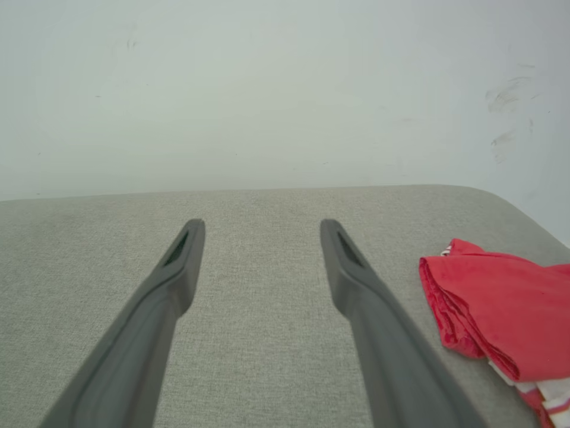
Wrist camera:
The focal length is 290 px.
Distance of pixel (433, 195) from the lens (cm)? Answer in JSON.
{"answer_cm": 48.7}

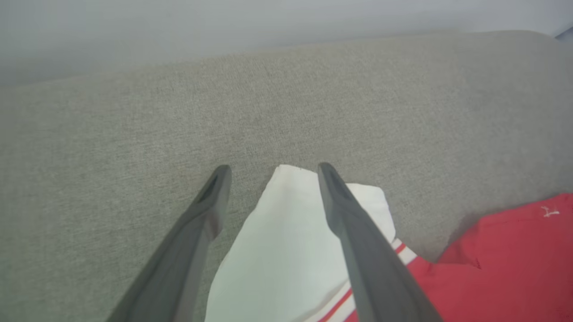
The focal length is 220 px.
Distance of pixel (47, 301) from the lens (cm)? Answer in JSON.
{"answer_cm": 13.2}

